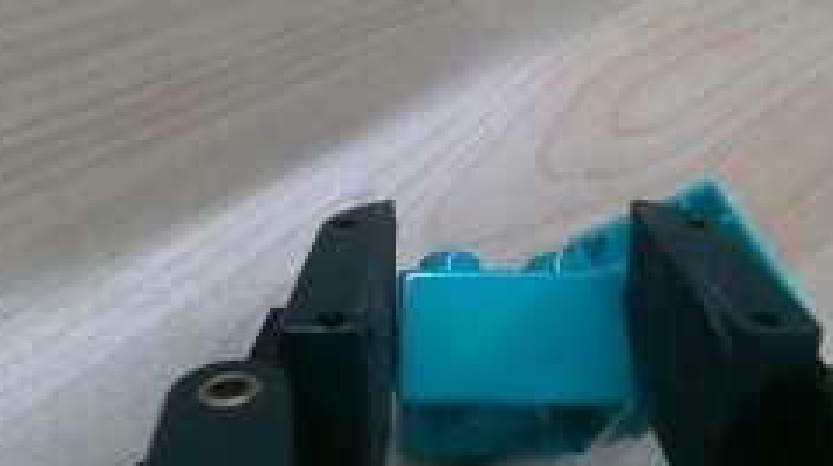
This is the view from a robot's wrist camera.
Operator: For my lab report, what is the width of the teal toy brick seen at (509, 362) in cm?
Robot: 2.8
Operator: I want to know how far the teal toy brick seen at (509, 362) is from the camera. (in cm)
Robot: 9.5
